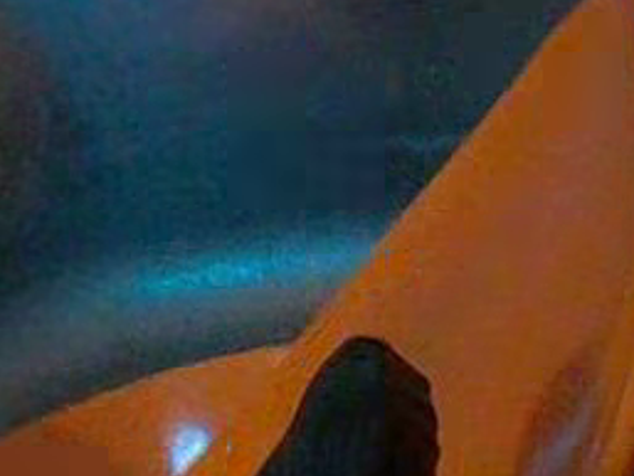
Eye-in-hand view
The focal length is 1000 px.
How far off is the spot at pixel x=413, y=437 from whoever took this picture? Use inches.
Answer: 3.3 in
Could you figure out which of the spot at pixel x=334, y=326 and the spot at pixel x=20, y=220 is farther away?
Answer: The spot at pixel x=20, y=220
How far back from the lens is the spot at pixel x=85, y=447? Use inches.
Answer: 11.9 in
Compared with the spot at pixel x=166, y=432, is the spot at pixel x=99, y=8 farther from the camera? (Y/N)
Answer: Y
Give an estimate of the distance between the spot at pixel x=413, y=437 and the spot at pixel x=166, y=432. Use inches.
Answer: 9.0 in
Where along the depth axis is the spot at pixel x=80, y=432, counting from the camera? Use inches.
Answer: 12.0 in
